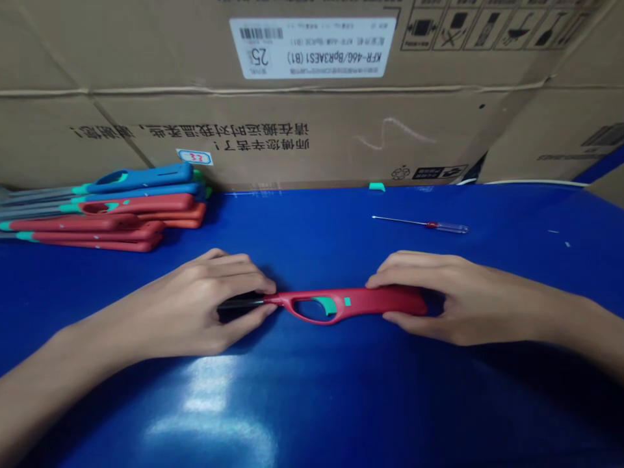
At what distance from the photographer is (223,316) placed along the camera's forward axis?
0.173m

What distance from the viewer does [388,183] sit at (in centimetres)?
36.3

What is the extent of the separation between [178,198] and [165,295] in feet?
0.598

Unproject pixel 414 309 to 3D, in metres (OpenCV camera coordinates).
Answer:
(0.097, 0.095, 0.194)

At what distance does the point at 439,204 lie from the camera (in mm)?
399

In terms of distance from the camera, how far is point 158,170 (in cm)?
28.1

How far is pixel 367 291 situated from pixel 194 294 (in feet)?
0.480

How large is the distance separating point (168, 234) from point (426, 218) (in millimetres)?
437

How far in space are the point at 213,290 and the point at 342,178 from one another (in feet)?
0.967

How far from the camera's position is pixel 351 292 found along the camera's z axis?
7.88 inches

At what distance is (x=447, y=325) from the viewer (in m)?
0.146

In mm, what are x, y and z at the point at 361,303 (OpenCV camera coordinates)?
(47, 86, 193)

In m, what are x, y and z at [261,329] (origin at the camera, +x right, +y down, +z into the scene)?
(-0.045, 0.114, 0.189)

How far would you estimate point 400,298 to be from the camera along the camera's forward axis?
19.8 cm

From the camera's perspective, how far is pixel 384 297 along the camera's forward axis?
0.649ft

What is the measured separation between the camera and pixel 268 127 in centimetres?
26.6
